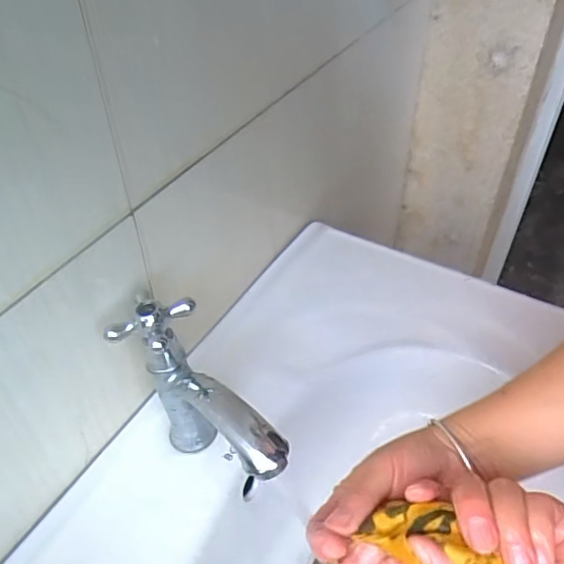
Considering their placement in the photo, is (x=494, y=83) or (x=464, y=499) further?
(x=494, y=83)

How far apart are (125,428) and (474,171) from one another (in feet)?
2.095

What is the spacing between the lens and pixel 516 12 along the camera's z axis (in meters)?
0.672

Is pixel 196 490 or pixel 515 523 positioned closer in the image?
pixel 515 523

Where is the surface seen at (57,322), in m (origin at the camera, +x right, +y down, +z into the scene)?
(-0.145, 0.026, 0.360)

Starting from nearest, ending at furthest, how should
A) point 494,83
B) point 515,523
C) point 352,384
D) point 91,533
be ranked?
point 515,523
point 91,533
point 352,384
point 494,83

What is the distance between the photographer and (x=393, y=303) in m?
0.558

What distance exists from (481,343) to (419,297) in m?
0.078

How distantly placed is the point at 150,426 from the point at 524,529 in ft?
0.972

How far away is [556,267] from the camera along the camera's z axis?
1.435m

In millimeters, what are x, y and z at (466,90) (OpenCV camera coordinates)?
(256, -265, 767)

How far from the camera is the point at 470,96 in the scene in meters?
0.770

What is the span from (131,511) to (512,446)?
0.889 ft

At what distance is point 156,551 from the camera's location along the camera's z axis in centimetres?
39.4

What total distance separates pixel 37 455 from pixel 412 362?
12.50 inches

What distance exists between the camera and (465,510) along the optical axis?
284mm

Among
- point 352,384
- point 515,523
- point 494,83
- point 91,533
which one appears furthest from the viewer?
point 494,83

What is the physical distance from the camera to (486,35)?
707 mm

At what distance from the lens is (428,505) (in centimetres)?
29.9

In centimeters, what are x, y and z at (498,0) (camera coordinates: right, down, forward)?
(26.5, -34.5, 67.7)

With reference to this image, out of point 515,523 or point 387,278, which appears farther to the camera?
point 387,278

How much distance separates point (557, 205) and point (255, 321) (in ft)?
4.397

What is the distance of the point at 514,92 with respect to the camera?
2.394ft
